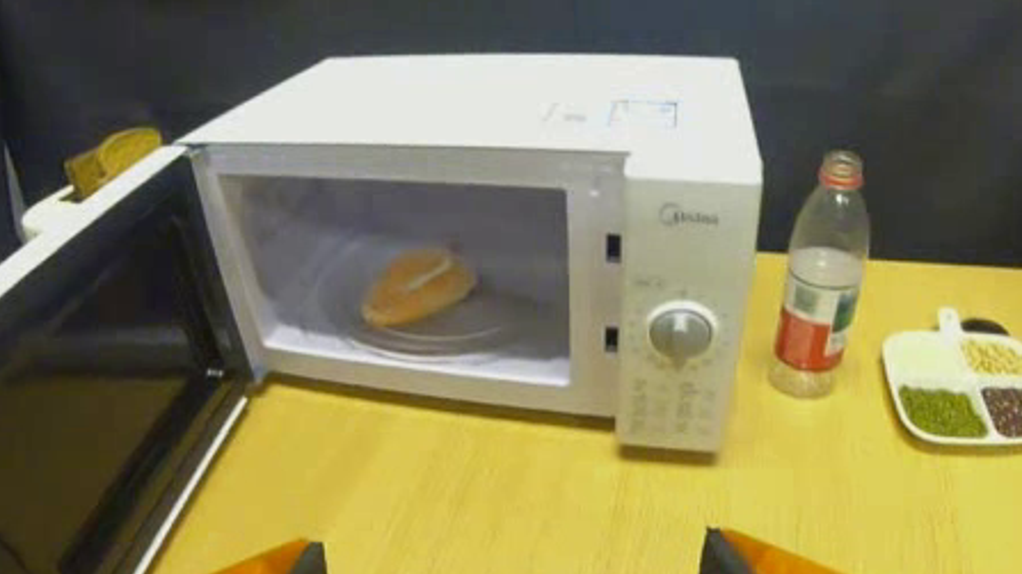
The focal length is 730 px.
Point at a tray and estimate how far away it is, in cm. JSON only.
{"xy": [922, 353], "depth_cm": 56.4}
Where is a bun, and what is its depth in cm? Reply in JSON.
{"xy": [424, 284], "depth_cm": 61.2}
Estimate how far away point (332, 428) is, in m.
0.57
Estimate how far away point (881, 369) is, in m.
0.58
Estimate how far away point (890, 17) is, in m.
0.70
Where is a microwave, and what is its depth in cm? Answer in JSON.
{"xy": [556, 170], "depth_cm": 45.0}
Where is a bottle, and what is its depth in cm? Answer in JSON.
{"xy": [831, 222], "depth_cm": 49.3}
